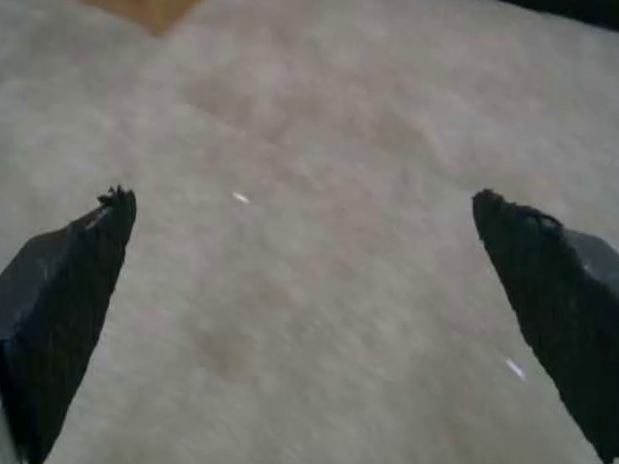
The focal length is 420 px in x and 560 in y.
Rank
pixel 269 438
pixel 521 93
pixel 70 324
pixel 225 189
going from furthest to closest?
pixel 521 93
pixel 225 189
pixel 269 438
pixel 70 324

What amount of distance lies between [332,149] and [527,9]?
0.420m

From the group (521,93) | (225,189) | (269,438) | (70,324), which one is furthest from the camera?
(521,93)

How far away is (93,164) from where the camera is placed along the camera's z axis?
0.474m

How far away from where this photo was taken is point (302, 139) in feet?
1.683

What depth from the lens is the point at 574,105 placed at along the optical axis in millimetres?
568

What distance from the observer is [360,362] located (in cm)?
36.9

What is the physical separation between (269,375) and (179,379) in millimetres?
76

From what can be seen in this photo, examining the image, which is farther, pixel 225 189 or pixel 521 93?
pixel 521 93

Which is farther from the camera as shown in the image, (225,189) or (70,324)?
(225,189)

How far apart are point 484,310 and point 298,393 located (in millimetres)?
183

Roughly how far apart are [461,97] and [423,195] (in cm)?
16.0

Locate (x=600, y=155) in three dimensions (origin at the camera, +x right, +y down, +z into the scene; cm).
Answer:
(34.3, -6.8, 52.0)

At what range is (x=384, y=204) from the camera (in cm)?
46.5

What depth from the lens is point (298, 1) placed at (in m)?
0.689

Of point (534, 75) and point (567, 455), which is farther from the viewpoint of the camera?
point (534, 75)

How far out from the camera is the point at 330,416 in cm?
34.4

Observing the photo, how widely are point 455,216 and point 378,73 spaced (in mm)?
210

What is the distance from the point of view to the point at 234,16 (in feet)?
2.160

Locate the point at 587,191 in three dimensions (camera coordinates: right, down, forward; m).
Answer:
(0.307, -0.034, 0.487)

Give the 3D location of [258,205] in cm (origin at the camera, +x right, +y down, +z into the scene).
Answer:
(-5.7, -2.2, 45.4)

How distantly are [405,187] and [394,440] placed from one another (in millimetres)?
218

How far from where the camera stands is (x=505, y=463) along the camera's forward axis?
1.098 ft
